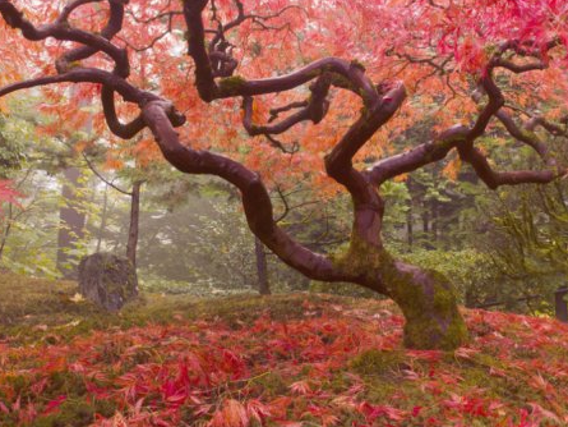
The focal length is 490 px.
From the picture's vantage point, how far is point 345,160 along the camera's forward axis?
11.7ft

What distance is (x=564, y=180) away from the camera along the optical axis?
19.1 ft

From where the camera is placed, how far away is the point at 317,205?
741 cm

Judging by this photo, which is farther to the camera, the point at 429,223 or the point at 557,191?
the point at 429,223

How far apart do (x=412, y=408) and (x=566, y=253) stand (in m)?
4.23

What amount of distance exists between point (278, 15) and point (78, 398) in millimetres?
3949

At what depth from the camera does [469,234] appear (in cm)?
861

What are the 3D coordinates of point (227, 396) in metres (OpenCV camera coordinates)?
(-0.29, 0.97, 2.60)

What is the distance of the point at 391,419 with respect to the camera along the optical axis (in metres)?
2.24

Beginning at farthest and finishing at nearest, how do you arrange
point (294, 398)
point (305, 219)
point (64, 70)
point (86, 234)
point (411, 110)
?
point (86, 234)
point (305, 219)
point (411, 110)
point (64, 70)
point (294, 398)

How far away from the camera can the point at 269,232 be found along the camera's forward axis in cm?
348

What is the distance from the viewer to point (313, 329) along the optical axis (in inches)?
165

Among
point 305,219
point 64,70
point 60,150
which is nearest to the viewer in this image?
point 64,70

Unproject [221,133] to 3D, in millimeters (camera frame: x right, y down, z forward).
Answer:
(-719, -920, 5792)

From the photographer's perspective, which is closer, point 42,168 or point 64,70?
point 64,70

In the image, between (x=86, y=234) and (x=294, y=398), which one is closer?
(x=294, y=398)

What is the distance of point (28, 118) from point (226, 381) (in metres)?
9.02

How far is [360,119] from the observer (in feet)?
11.3

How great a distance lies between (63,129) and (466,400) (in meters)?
5.11

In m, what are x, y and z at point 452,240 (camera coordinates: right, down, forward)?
(3.38, 0.55, 9.77)

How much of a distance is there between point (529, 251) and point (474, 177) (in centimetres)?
387

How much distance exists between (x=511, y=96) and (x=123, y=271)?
5729 mm

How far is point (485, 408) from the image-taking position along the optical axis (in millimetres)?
2326
